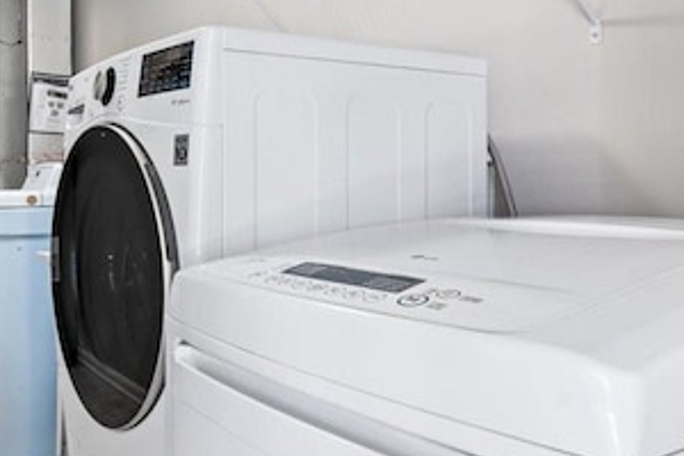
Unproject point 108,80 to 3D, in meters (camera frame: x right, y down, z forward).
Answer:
(-0.47, -0.29, 1.40)

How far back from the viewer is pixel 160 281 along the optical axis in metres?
1.20

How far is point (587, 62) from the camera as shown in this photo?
1.58m

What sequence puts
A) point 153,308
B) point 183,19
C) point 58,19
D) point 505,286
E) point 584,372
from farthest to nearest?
point 58,19
point 183,19
point 153,308
point 505,286
point 584,372

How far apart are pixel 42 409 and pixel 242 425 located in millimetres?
2046

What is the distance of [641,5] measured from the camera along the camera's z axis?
1486 millimetres

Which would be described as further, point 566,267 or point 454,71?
point 454,71

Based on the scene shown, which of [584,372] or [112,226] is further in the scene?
[112,226]

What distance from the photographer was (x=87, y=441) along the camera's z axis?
147 cm

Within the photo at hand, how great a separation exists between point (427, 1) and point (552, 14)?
0.36 meters

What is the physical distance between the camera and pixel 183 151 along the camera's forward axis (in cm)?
117

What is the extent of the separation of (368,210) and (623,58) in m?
0.59

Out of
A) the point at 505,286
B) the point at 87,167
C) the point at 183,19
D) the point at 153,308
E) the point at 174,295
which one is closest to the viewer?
the point at 505,286

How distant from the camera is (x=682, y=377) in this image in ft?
2.00

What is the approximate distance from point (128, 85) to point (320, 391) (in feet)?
2.64

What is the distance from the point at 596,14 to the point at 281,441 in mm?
1144

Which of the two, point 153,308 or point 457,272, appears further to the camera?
point 153,308

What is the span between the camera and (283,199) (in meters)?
1.26

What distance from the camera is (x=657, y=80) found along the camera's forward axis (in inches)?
58.0

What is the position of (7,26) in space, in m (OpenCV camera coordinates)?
(-1.90, -1.15, 3.88)

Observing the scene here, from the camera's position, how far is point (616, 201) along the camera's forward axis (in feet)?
5.10

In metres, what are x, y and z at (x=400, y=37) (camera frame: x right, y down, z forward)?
(0.14, -0.50, 1.97)

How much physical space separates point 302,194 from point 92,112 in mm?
511
